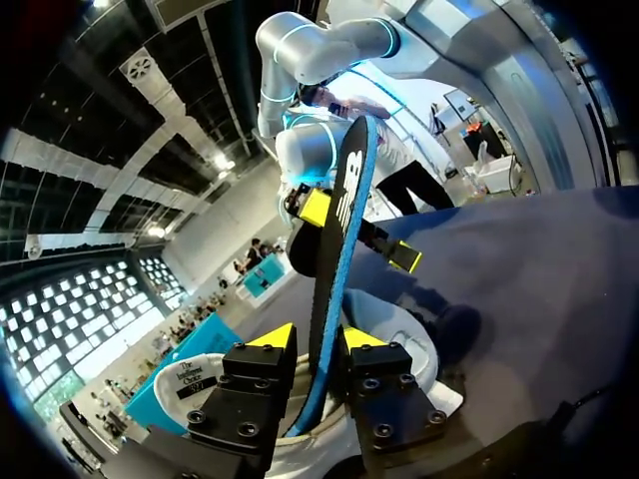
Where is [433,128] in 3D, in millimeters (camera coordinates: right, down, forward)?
(1564, -1568, 2223)

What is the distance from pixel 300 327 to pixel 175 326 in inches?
321.05

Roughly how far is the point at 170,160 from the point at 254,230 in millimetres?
3430

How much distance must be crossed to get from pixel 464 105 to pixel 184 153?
642.1 cm

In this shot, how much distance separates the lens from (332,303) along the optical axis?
0.298ft

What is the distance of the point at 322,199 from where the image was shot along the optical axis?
16.9cm

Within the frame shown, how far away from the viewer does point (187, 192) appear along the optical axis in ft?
18.83

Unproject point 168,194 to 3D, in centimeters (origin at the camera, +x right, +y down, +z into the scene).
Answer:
(-455.6, -153.3, 513.5)

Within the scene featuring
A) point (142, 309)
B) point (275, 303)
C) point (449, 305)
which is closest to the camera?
point (449, 305)

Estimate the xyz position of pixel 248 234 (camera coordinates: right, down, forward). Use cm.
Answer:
(-220.4, -32.8, 643.5)

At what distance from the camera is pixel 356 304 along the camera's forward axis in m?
0.12

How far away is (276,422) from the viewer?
0.05m

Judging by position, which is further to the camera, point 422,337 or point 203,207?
point 203,207

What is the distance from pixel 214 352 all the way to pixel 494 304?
0.58 m

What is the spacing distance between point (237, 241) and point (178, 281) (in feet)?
9.64

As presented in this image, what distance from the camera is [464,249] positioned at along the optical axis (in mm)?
248

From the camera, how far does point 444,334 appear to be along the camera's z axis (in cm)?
16.9

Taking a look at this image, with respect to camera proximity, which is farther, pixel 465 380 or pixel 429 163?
pixel 429 163

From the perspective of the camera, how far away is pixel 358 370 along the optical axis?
0.07 meters

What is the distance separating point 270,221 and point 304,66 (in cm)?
619.0

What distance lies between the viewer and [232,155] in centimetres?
619.5

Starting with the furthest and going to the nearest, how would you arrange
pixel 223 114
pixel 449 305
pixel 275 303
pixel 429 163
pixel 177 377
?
1. pixel 223 114
2. pixel 429 163
3. pixel 275 303
4. pixel 449 305
5. pixel 177 377

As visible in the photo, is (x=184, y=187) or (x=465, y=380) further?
(x=184, y=187)
